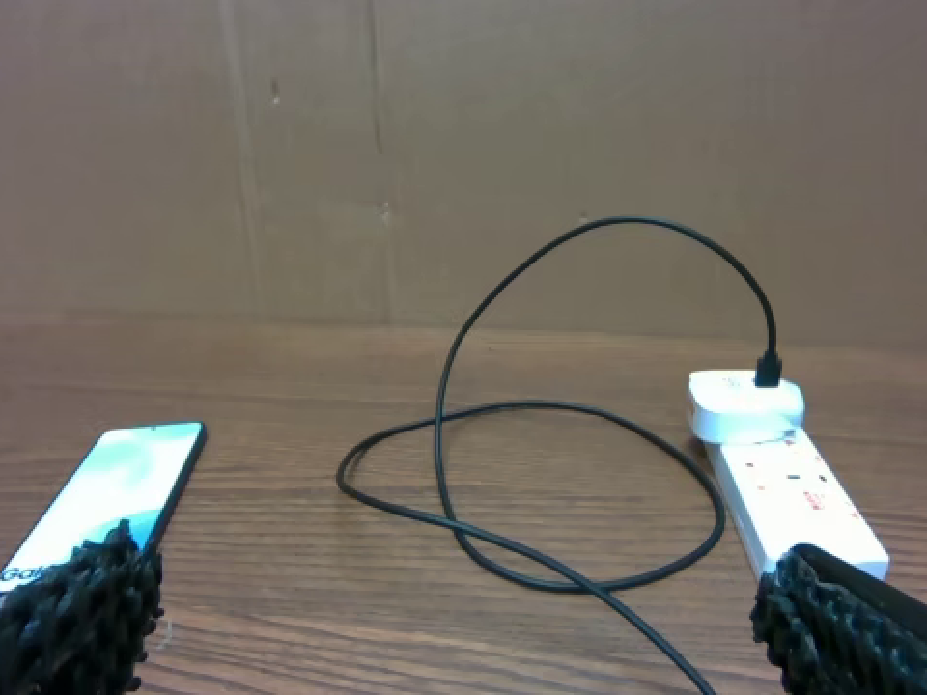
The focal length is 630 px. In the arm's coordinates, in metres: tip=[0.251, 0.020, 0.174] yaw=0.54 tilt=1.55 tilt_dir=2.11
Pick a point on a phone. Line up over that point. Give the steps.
Phone: at (130, 475)
Going straight down, the gripper lands: below the picture
Error right in the picture: about -0.232 m
Error up in the picture: about 0.260 m
Picture right, in the arm's axes = (cos(yaw), sin(yaw)) = (cos(0.54), sin(0.54)) = (0.858, 0.514)
Picture up, in the arm's axes = (-sin(yaw), cos(yaw)) = (-0.514, 0.858)
Move = error right * picture right + error up * picture up = -0.232 * (0.858, 0.514) + 0.260 * (-0.514, 0.858) = (-0.333, 0.104) m
New position = tip + move = (0.251, 0.020) + (-0.333, 0.104) = (-0.082, 0.124) m
Length of the move = sqrt((-0.333)^2 + 0.104^2) = 0.349 m
Lined up to begin with (within 0.02 m)? 0.349 >= 0.02, so no
